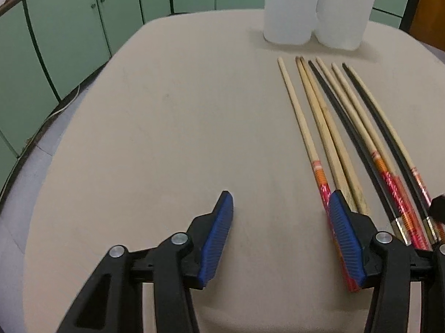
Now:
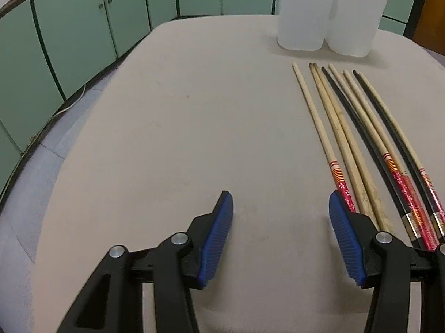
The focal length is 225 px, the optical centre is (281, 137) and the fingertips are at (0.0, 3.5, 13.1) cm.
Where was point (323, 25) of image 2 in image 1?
[311, 18]
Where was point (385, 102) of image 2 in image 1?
[375, 97]
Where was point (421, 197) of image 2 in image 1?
[412, 199]
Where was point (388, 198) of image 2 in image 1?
[376, 201]
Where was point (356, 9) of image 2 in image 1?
[344, 0]
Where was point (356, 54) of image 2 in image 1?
[346, 46]
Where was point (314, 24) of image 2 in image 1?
[301, 17]
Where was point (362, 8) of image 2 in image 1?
out of view
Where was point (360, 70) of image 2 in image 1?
[350, 63]
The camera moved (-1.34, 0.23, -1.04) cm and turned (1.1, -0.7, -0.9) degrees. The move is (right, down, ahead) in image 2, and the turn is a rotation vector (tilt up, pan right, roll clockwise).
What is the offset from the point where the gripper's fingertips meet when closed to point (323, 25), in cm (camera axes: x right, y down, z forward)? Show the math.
In image 1: (311, 18)
Lens distortion: too large to triangulate
Depth ≈ 27.7 cm
Right of the camera ≈ 5.8 cm
Down from the camera ≈ -15.3 cm
From the fingertips = (right, down, depth) - fingertips = (5.8, -15.3, 27.7) - (0.0, 3.5, 13.1) = (5.8, -18.8, 14.6) cm
Between the fingers? no
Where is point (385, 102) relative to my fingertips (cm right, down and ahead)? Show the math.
In image 1: (375, 97)
Lens distortion: too large to triangulate
Depth ≈ 23.5 cm
Right of the camera ≈ 11.9 cm
Down from the camera ≈ -4.0 cm
From the fingertips = (right, down, depth) - fingertips = (11.9, -4.0, 23.5) - (0.0, 3.5, 13.1) = (11.9, -7.5, 10.4) cm
Between the fingers? no
